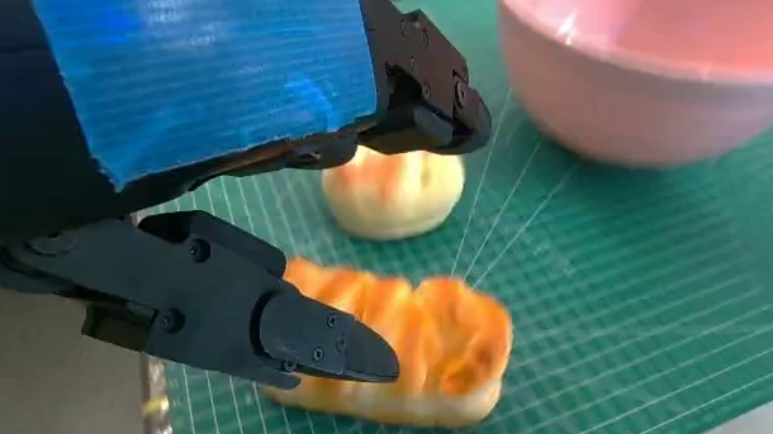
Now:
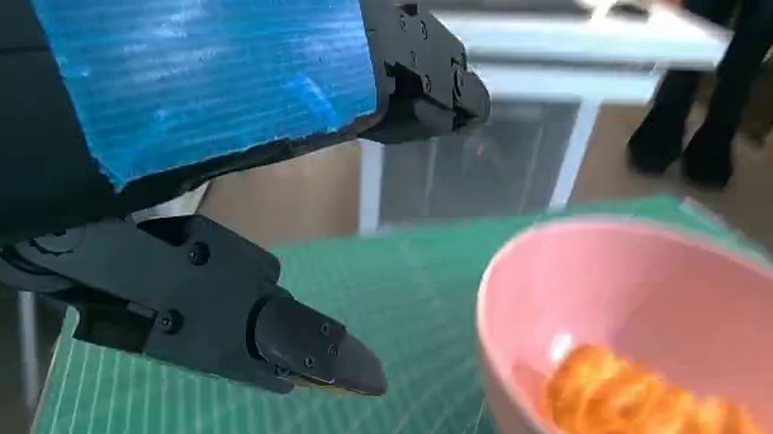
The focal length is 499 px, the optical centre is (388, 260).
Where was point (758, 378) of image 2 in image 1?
[750, 39]
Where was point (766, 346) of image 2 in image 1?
[761, 9]
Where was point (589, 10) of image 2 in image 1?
out of view
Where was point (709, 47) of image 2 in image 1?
out of view
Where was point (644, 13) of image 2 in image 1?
out of view
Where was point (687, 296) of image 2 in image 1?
out of view
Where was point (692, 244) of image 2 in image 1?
out of view
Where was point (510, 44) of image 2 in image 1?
out of view
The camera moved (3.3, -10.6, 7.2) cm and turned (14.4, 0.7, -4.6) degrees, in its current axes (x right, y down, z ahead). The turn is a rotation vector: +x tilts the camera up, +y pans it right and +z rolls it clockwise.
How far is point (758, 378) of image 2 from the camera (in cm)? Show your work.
Match in image 1: (750, 39)
Lens distortion: small
Without the rotation = (750, 39) rotated by (-14.4, -0.7, 4.6) degrees = (728, 204)
Parallax in y = 204 - 378 = -174 px
Pixels from centre = 204 - 260 = -56 px
Depth = (focal length · move down - pixels from centre · move ahead) / parallax = (499 · (-10.6) - (-56) · 7.2) / (-174) = (-5289.4 - (-403.2)) / (-174) = -4886.2 / (-174) = 28.1 cm
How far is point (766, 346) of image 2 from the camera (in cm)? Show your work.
Match in image 1: (761, 9)
Lens distortion: small
Without the rotation = (761, 9) rotated by (-14.4, -0.7, 4.6) degrees = (735, 179)
Parallax in y = 179 - 346 = -167 px
Pixels from centre = 179 - 260 = -81 px
Depth = (focal length · move down - pixels from centre · move ahead) / parallax = (499 · (-10.6) - (-81) · 7.2) / (-167) = (-5289.4 - (-583.2)) / (-167) = -4706.2 / (-167) = 28.2 cm
